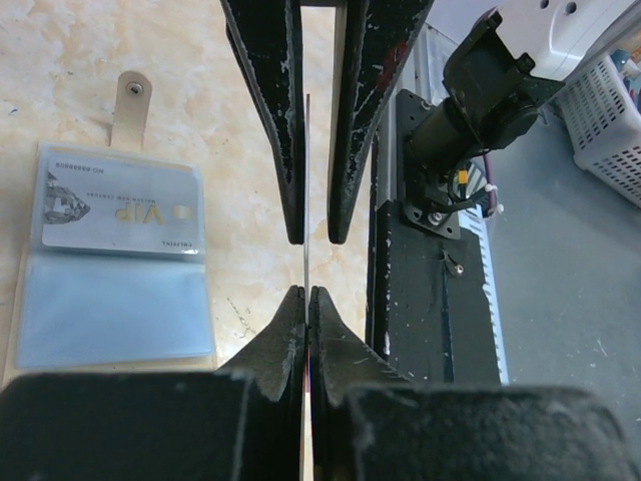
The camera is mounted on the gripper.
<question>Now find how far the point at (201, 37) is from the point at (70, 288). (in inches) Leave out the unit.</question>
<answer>11</answer>
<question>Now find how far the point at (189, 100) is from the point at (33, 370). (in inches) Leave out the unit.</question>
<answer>9</answer>
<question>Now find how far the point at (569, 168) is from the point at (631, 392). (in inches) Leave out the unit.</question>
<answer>14</answer>
